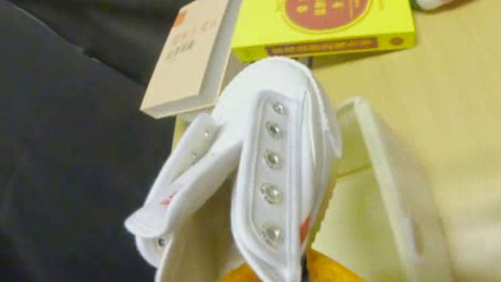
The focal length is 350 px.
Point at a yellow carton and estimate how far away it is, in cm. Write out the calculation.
Pixel: (324, 9)
Edges: (238, 17), (409, 3)
Apparent span = sqrt((409 - 238)^2 + (17 - 3)^2) = 172 px
Actual span ≈ 25.9 cm
Depth = focal length * actual span / apparent span = 350 * 25.9 / 172 = 52.7 cm
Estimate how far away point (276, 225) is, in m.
0.123
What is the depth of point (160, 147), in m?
0.969
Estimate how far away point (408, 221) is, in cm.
21.5
